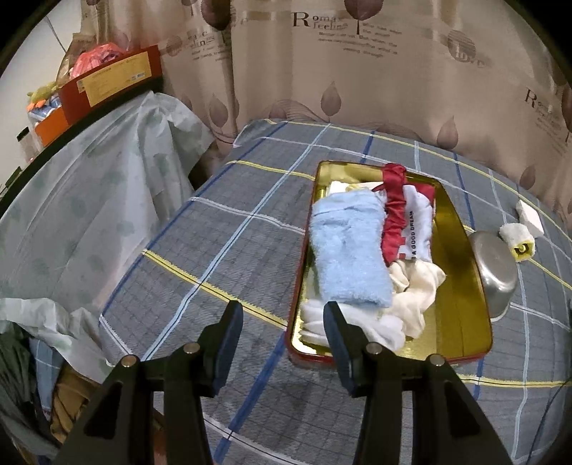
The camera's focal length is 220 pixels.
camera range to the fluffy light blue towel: 17.3 cm
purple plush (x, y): purple plush not found
